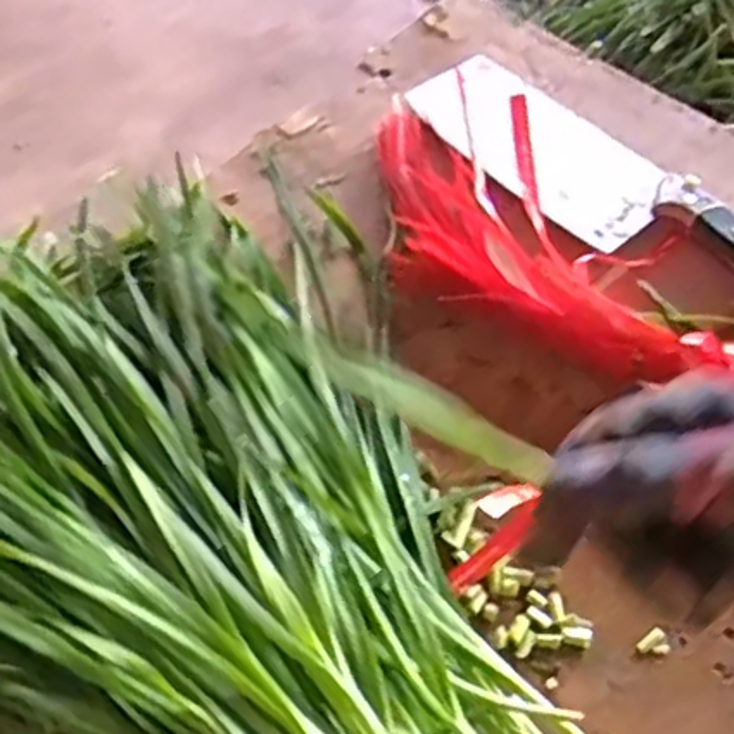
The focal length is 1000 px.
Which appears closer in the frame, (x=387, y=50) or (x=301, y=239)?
(x=301, y=239)

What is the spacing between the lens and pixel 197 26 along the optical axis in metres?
1.286

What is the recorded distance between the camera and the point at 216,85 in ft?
3.984

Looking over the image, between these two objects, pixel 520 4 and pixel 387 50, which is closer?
pixel 387 50

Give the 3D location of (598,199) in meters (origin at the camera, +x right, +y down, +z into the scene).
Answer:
(0.135, -0.096, 0.577)

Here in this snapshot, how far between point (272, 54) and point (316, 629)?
38.62 inches

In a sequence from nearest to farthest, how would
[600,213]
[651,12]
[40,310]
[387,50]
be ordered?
[40,310] → [600,213] → [387,50] → [651,12]

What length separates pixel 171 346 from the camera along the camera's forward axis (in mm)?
497

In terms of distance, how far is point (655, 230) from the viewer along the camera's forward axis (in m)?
0.576

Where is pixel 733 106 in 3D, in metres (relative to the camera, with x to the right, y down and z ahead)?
(0.341, -0.242, 0.920)

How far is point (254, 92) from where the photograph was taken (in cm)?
119.8

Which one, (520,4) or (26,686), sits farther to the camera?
(520,4)

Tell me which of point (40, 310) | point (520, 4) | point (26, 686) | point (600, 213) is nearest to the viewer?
point (26, 686)

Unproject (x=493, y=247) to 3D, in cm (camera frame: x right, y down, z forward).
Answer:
(7.1, -6.5, 55.8)

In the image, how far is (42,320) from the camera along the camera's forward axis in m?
0.512

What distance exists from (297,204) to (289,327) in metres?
0.098

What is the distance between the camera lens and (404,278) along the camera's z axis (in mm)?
552

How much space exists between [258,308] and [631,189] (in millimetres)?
225

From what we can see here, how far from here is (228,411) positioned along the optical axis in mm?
456

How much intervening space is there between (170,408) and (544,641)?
20.0cm

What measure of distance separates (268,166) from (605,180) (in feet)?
0.667

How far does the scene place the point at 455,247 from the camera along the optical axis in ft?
1.814

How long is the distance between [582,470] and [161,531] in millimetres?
188
